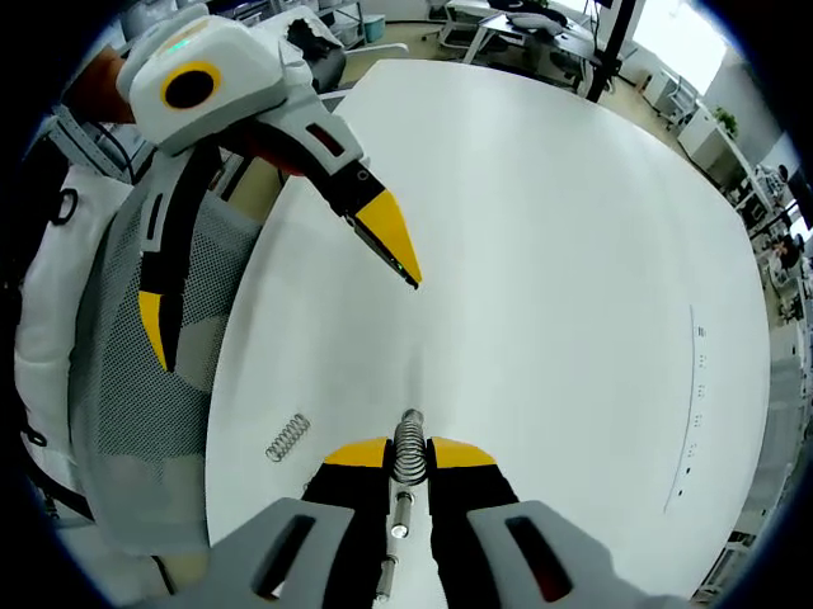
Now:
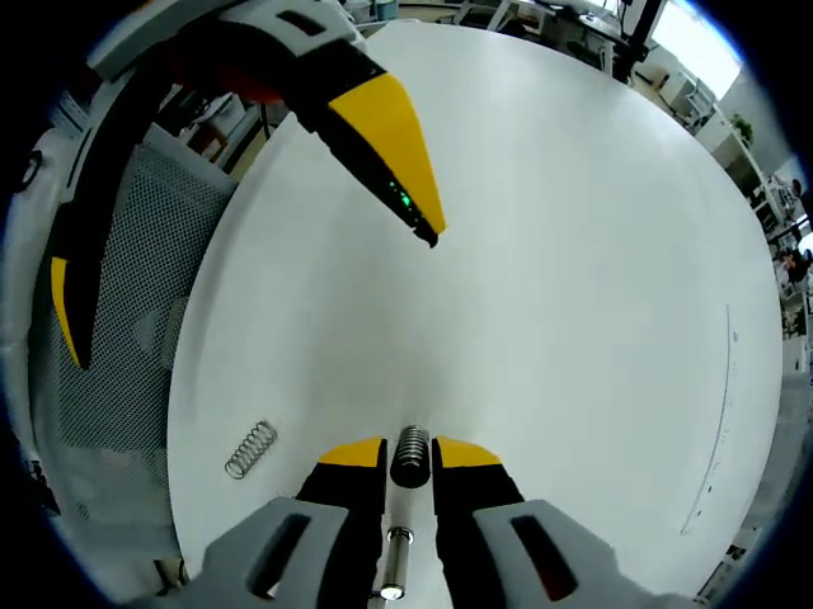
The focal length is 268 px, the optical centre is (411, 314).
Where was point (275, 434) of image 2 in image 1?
[307, 424]
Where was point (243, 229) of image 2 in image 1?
[271, 266]
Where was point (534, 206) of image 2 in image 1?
[498, 240]
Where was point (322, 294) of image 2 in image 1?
[340, 317]
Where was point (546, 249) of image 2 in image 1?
[507, 274]
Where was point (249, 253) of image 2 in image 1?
[279, 286]
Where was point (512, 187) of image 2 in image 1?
[481, 226]
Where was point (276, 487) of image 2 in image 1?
[307, 466]
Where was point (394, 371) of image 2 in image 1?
[396, 370]
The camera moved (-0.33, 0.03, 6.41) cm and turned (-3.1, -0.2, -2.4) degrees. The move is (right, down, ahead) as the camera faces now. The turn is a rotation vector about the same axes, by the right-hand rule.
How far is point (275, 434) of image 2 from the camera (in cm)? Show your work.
In image 1: (307, 424)
Lens distortion: too large to triangulate
Depth by eye ≈ 14.5 cm
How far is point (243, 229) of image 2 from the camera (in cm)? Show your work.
In image 1: (271, 266)
Lens distortion: too large to triangulate
Depth by eye ≈ 17.7 cm
